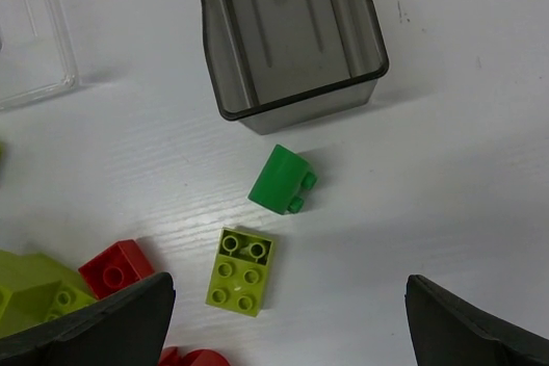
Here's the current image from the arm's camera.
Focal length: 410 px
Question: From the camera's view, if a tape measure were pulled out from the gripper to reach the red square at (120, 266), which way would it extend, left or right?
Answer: Left

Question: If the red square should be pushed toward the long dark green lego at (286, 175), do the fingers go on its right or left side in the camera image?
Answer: Left

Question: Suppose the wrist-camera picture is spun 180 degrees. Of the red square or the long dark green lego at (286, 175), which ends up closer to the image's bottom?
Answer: The long dark green lego

